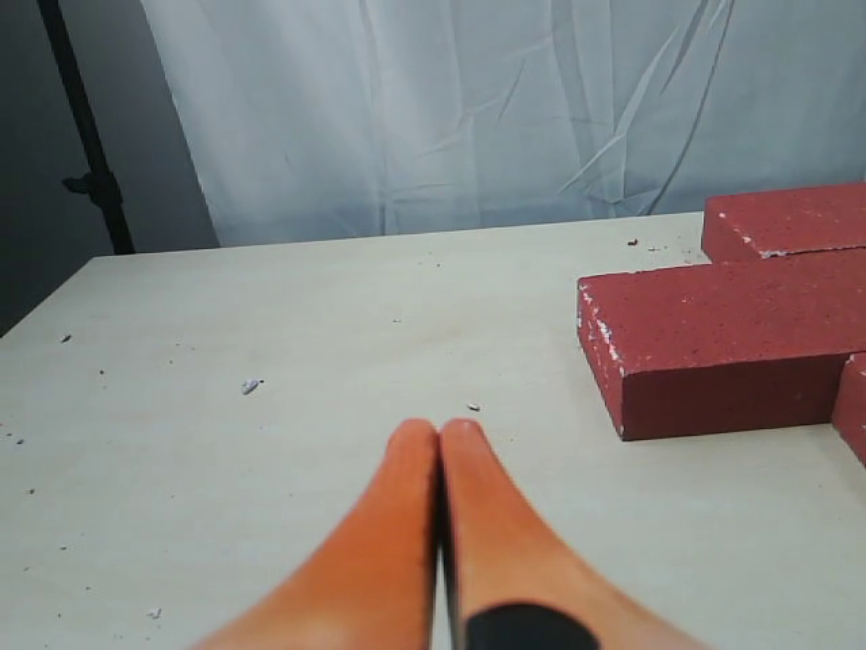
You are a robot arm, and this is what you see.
### Robot, how far forward along the approach axis is the red brick near column 849, row 413 from your fingertips?
0.225 m

### sideways move needed to align with the red brick near column 849, row 413?
0.230 m to the right

